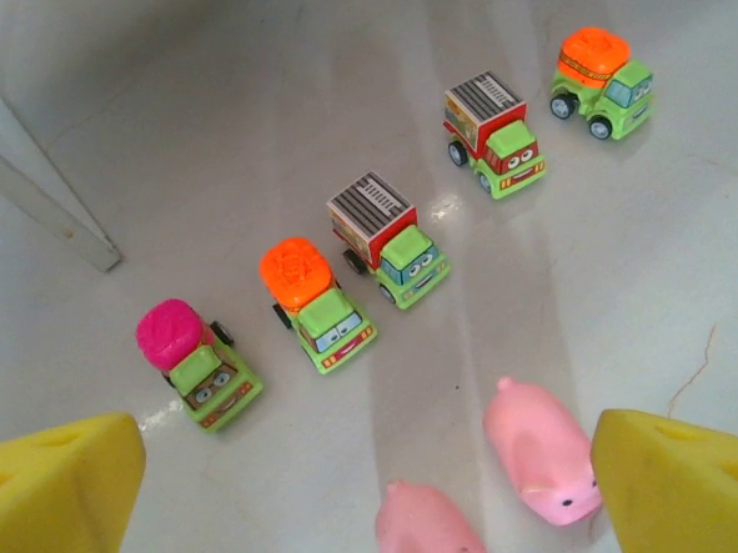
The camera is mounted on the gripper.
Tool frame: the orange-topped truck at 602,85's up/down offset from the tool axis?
Up: 4 centimetres
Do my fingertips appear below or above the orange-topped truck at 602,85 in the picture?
Below
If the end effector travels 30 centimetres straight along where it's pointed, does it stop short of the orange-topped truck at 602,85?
No
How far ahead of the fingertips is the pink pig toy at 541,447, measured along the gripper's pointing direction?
5 centimetres
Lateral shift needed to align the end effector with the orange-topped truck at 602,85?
Right: 11 centimetres
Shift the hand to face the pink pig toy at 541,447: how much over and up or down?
Right: 6 centimetres, down: 5 centimetres
